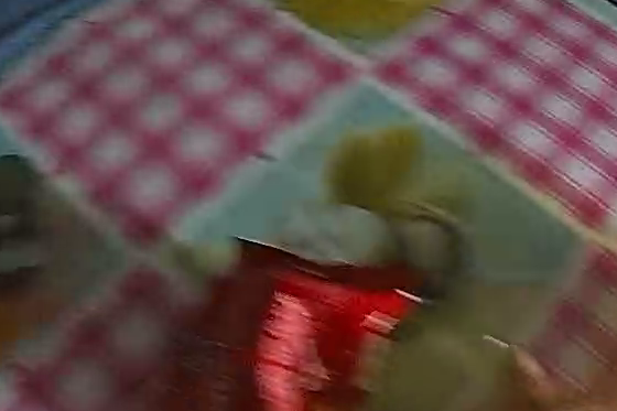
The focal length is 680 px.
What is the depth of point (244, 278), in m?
0.196
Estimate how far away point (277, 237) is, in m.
0.244
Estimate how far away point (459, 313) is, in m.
0.239
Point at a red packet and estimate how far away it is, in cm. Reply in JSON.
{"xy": [268, 384], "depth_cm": 18.1}
